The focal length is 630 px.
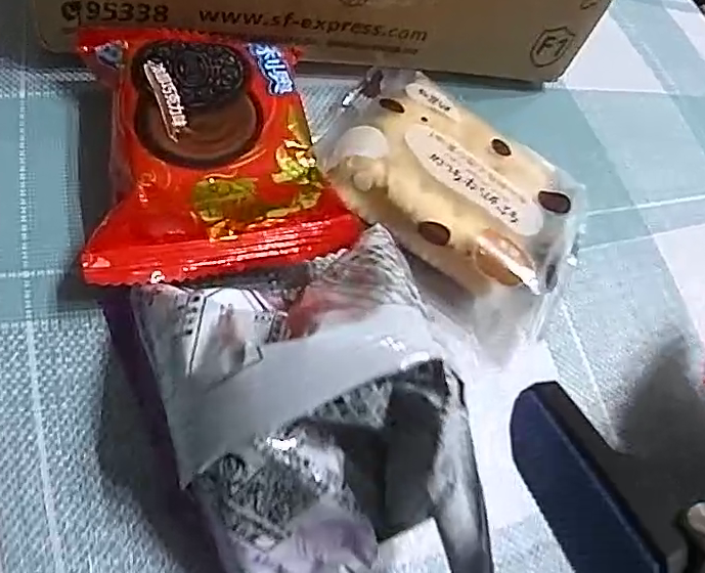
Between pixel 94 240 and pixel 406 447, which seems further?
pixel 94 240

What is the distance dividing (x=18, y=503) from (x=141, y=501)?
0.027m

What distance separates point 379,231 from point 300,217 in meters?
0.020

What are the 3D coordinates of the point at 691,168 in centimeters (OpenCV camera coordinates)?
(15.9, -4.8, 25.9)

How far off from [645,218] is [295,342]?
18.1cm

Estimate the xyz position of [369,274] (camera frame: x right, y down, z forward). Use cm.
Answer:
(0.3, -0.2, 12.5)

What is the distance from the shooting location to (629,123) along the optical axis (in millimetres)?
256

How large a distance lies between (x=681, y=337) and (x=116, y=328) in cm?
18.7

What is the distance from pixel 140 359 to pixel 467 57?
151 millimetres

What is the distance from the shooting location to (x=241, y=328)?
0.111 meters

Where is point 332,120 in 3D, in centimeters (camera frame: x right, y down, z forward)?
(-0.6, -5.1, 19.0)

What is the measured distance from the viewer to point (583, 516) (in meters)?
0.093

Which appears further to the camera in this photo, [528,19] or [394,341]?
[528,19]

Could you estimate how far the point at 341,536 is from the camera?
110 millimetres

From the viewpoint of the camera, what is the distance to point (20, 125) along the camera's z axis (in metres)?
0.158

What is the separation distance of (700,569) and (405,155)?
0.135 meters

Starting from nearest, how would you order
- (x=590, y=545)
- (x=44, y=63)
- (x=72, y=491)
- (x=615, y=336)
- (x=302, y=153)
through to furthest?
(x=590, y=545), (x=72, y=491), (x=302, y=153), (x=44, y=63), (x=615, y=336)

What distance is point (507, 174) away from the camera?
0.190 meters

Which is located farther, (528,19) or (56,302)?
(528,19)

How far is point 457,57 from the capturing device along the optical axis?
0.210 meters

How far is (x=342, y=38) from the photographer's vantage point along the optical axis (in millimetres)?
189

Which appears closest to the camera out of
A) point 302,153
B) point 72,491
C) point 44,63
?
point 72,491

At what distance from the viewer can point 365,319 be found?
105 millimetres
